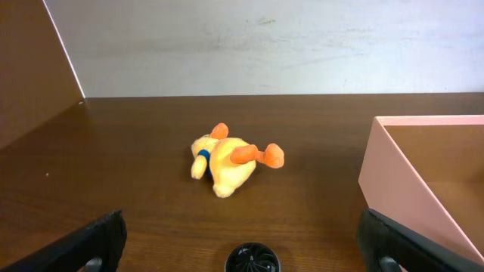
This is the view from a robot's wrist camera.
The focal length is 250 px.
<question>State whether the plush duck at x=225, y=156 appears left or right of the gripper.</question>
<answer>Hmm, left.</answer>
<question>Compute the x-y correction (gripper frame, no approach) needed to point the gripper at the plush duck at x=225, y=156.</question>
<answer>You'd move 0.9 in left and 3.6 in down.</answer>
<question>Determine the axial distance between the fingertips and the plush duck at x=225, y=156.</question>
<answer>It's 8.0 in.</answer>
